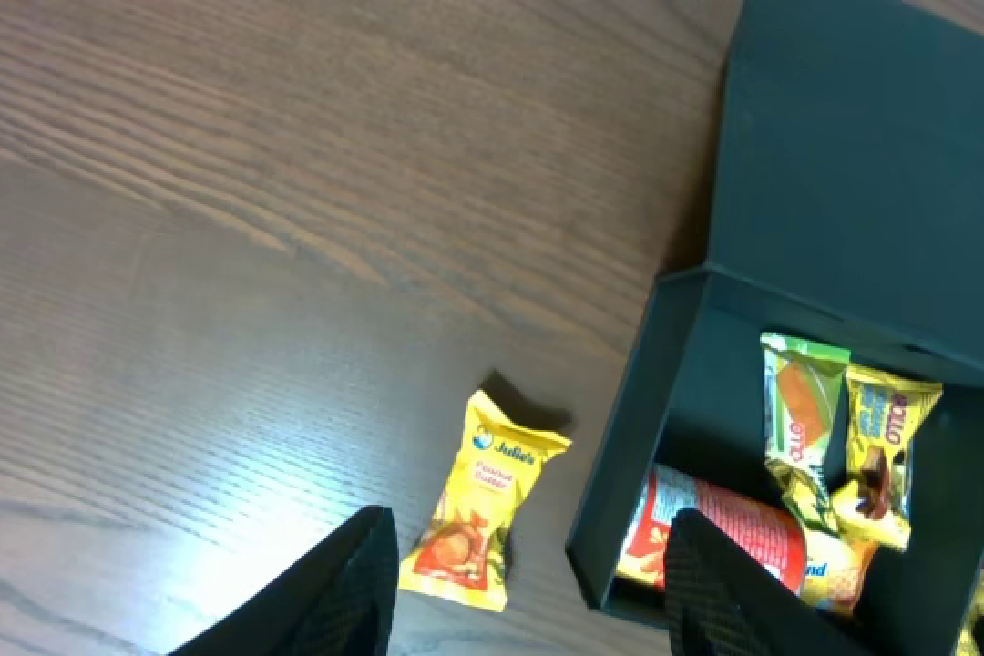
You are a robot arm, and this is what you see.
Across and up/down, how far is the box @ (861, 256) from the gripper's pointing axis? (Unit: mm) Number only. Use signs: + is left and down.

-183, 34

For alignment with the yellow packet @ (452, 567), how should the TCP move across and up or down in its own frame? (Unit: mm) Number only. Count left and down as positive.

42, 197

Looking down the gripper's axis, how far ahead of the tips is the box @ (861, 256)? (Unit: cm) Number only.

23.6

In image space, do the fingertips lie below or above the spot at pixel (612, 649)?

above

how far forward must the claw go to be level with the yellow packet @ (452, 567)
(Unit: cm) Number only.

17.0

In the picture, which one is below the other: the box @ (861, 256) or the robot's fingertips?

the robot's fingertips

